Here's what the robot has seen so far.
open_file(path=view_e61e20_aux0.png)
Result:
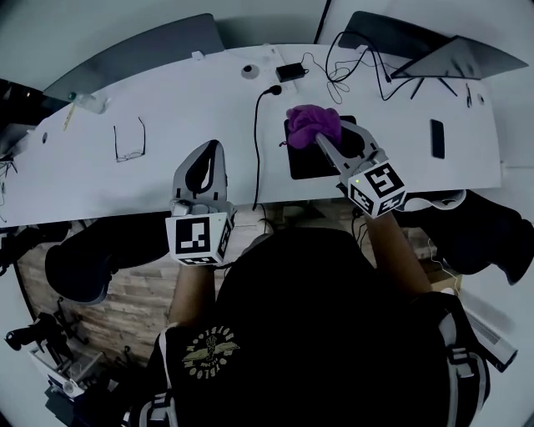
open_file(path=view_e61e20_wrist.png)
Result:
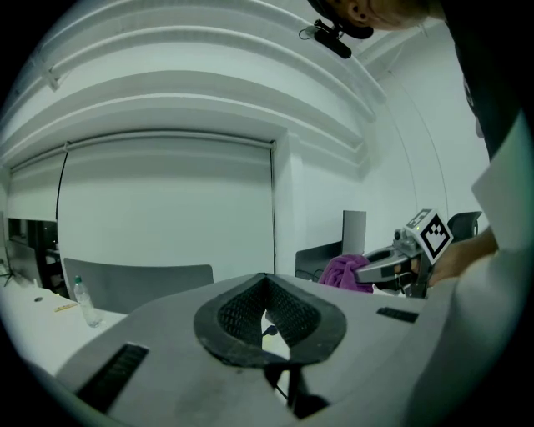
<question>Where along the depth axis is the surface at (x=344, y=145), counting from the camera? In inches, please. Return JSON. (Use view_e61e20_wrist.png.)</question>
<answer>{"result_in": 42.9}</answer>
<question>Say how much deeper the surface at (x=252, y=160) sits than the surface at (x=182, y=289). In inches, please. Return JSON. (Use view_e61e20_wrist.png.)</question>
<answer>{"result_in": 18.2}</answer>
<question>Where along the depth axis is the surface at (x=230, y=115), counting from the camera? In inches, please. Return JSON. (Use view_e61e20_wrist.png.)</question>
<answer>{"result_in": 24.4}</answer>
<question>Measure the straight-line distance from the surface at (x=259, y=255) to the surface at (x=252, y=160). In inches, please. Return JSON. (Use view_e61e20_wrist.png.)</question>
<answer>{"result_in": 27.0}</answer>
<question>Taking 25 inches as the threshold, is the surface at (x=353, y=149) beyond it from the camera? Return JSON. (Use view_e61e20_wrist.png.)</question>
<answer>{"result": true}</answer>
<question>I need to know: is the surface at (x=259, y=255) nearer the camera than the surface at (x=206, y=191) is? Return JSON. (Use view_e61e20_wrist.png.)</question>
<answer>{"result": false}</answer>
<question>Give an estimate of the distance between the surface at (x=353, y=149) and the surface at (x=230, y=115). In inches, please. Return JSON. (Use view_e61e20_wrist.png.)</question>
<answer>{"result_in": 52.9}</answer>
